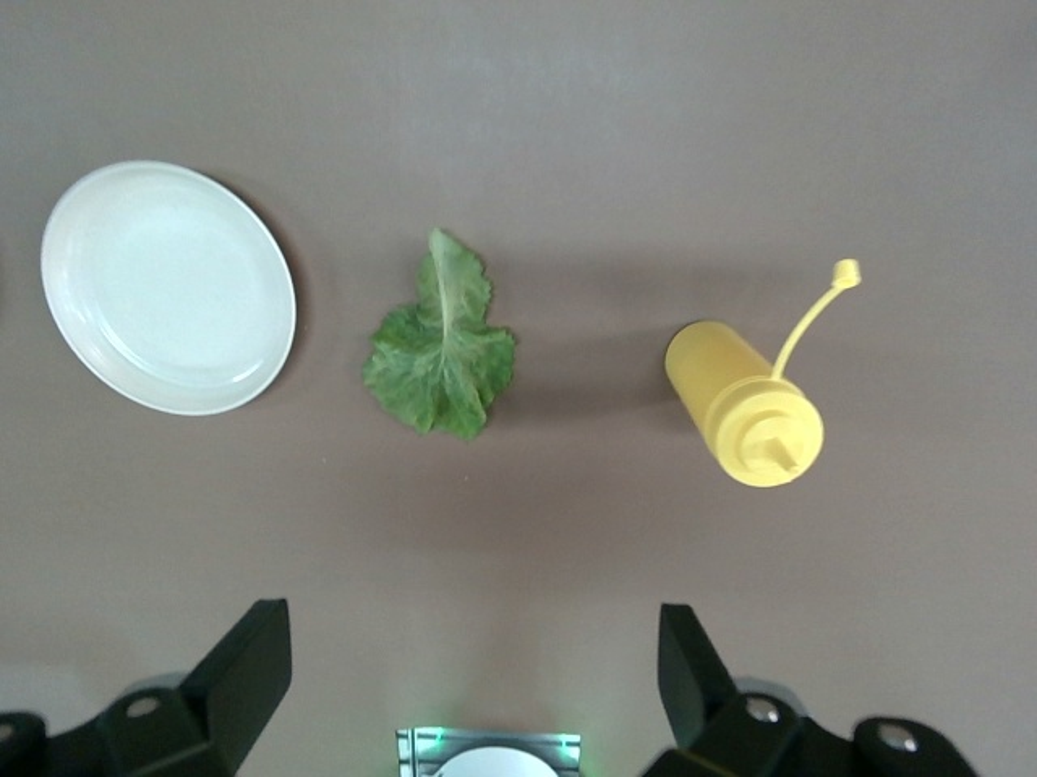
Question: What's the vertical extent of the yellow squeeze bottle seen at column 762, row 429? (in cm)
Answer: Approx. 24 cm

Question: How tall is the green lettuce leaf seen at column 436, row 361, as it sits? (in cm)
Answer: Approx. 2 cm

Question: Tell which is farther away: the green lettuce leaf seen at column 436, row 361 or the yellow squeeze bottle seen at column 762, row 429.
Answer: The green lettuce leaf

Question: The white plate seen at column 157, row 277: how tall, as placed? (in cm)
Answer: Approx. 2 cm

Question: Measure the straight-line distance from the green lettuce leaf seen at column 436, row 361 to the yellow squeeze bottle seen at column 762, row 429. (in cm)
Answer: Approx. 29 cm

